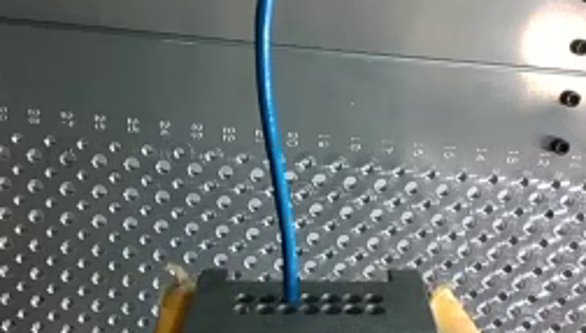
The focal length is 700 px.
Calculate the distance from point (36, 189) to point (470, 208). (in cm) 27.9 centimeters
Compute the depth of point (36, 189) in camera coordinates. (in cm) 44.8 centimeters
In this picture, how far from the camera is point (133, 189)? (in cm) 45.0 centimeters
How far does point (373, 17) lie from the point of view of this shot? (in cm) 42.2 centimeters
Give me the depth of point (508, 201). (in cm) 45.1 centimeters
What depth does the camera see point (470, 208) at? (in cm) 45.1 centimeters
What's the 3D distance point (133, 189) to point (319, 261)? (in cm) 13.0 centimeters
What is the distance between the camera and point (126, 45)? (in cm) 42.7 centimeters
